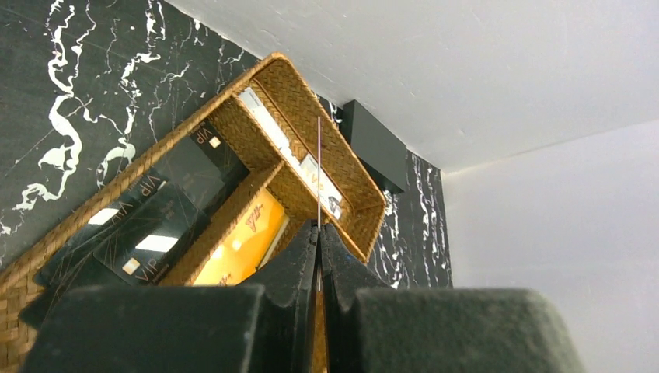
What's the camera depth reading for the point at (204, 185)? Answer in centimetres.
33.1
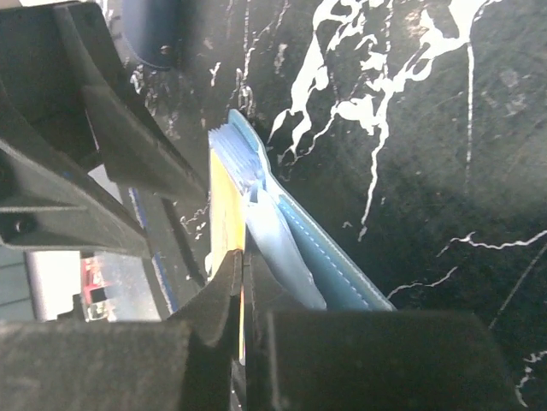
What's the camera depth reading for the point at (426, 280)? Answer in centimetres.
12.2
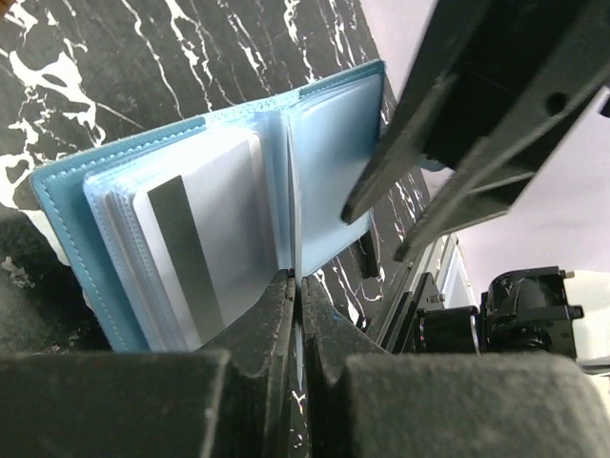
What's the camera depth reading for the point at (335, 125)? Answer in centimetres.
18.4
